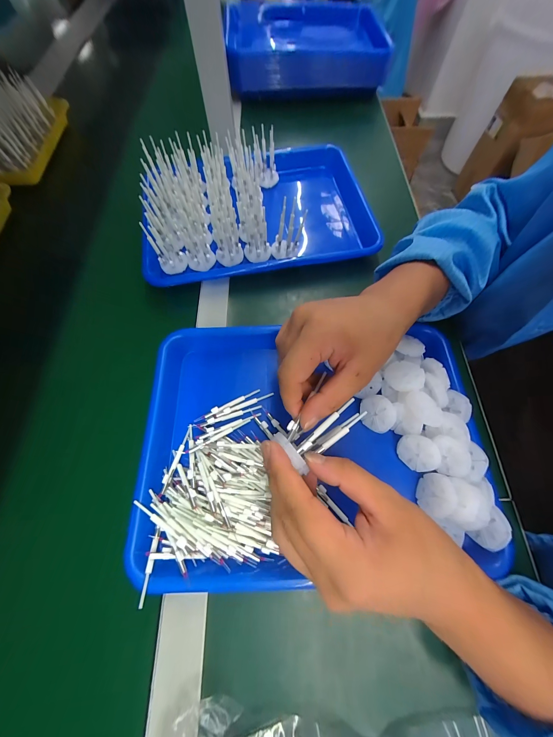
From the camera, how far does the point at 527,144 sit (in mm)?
1016

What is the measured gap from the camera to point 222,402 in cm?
31.1

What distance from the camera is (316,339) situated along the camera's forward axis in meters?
0.186

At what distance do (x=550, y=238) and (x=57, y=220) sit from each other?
0.780m

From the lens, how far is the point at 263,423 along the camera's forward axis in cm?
27.8

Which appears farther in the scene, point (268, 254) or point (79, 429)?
point (79, 429)

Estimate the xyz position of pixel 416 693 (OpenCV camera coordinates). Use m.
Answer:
(0.114, 0.264, 0.208)

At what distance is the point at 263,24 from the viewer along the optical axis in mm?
561

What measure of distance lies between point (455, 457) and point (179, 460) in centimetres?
26.3

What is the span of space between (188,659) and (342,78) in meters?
0.909

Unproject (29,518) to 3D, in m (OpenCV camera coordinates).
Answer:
(-0.537, 0.326, 0.557)

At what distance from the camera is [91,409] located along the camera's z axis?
2.318 feet

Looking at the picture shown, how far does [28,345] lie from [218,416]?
2.075 ft

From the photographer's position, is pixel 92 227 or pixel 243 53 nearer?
pixel 243 53

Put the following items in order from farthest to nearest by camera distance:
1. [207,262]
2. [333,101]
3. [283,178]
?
[333,101] → [283,178] → [207,262]

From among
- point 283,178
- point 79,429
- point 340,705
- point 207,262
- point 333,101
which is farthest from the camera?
point 79,429

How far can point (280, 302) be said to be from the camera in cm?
35.3

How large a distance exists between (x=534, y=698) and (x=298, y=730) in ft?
0.531

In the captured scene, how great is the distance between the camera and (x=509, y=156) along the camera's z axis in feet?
4.013

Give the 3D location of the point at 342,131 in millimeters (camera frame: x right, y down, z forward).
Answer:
(153, -553, 597)

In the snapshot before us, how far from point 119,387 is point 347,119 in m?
0.897

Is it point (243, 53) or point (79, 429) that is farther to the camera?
point (79, 429)

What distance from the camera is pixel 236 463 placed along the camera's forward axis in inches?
10.19
